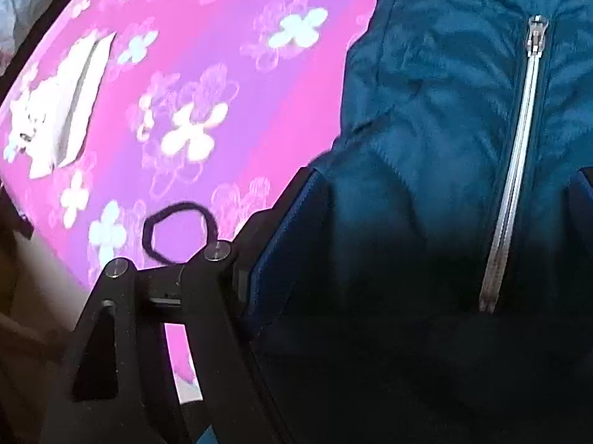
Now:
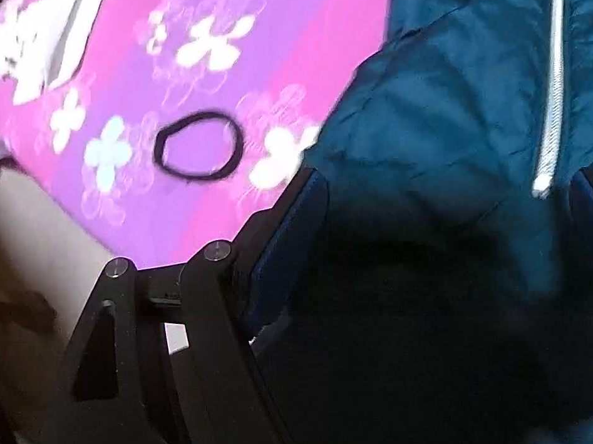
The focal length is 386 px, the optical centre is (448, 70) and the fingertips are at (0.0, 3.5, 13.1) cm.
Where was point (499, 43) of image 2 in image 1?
[450, 136]
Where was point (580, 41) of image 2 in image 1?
[553, 121]
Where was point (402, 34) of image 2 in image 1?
[353, 128]
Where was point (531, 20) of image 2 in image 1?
[496, 101]
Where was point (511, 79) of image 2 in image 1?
[460, 180]
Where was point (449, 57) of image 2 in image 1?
[389, 160]
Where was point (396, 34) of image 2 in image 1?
[348, 128]
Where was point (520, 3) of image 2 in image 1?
[483, 81]
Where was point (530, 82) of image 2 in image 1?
[482, 184]
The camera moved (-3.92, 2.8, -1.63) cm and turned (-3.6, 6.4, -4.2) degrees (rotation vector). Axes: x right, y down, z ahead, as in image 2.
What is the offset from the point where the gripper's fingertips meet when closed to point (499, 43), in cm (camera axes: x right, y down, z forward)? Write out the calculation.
Match in image 1: (450, 136)
Lens distortion: small
Without the rotation = (450, 136) rotated by (3.6, -6.4, 4.2) degrees = (403, 110)
Shift in x = 403 - 499 = -96 px
Pixels from centre = 403 - 448 = -45 px
Depth = (focal length * move right - pixels from centre * move ahead) / shift = (386 * (-3.92) - (-45) * (-1.63)) / (-96) = (-1513.12 - 73.35) / (-96) = -1586.47 / (-96) = 16.5 cm
Right of the camera = (x - centre x) * depth / focal length = (499 - 448) * 16.5 / 386 = 2.2 cm
Down from the camera = (y - centre y) * depth / focal length = (43 - 70) * 16.5 / 386 = -1.2 cm
From the fingertips = (right, down, depth) - fingertips = (2.2, -1.2, 16.5) - (0.0, 3.5, 13.1) = (2.2, -4.7, 3.4) cm
Between the fingers? no
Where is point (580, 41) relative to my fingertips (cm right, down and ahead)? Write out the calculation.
Match in image 1: (553, 121)
Lens distortion: small
Without the rotation = (553, 121) rotated by (3.6, -6.4, 4.2) degrees = (504, 101)
Shift in x = 504 - 580 = -76 px
Pixels from centre = 504 - 448 = 56 px
Depth = (focal length * move right - pixels from centre * move ahead) / shift = (386 * (-3.92) - 56 * (-1.63)) / (-76) = (-1513.12 - (-91.28)) / (-76) = -1421.84 / (-76) = 18.7 cm
Right of the camera ~ 6.7 cm
Down from the camera ~ -1.5 cm
From the fingertips = (right, down, depth) - fingertips = (6.7, -1.5, 18.7) - (0.0, 3.5, 13.1) = (6.7, -5.0, 5.6) cm
Between the fingers? no
